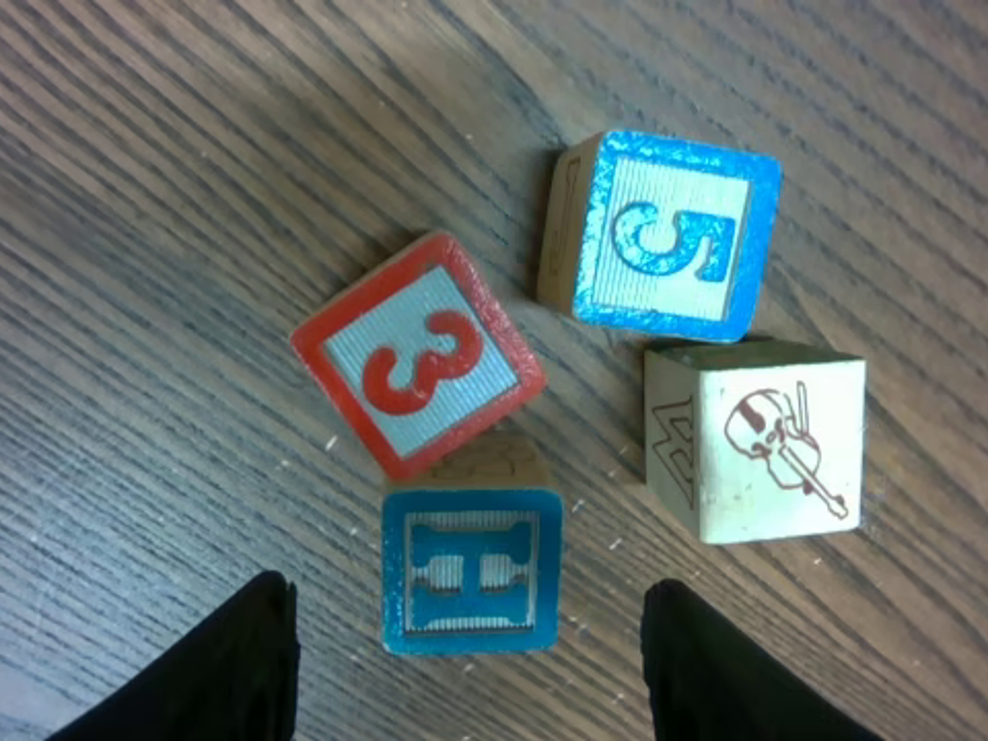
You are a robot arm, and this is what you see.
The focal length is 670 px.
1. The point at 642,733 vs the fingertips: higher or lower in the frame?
Lower
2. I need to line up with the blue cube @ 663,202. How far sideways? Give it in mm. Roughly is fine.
right by 27
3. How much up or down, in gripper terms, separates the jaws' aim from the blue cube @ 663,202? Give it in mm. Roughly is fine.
up by 51
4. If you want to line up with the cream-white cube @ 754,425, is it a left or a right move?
right
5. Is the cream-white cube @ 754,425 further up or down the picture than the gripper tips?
Up
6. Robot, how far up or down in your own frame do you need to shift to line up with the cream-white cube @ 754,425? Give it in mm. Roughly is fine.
up by 16
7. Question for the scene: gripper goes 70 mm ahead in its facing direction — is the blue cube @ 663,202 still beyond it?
No
